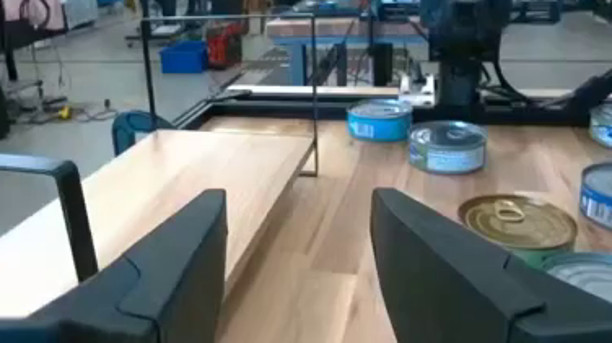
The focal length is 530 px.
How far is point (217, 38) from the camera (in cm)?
481.9
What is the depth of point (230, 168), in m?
0.521
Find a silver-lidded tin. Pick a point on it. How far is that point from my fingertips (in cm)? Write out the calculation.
Where the fingertips would meet: pixel (306, 215), depth: about 11.0 cm
Silver-lidded tin: pixel (446, 142), depth: about 58.3 cm
Forward = object depth - fingertip depth = 58.3 - 11.0 = 47.3 cm
Right of the fingertips: about 20.0 cm
Down from the fingertips: about 0.2 cm
Distance = sqrt(forward^2 + right^2 + down^2) = sqrt(47.3^2 + 20.0^2 + 0.2^2) = 51.4 cm
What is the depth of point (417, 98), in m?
0.767
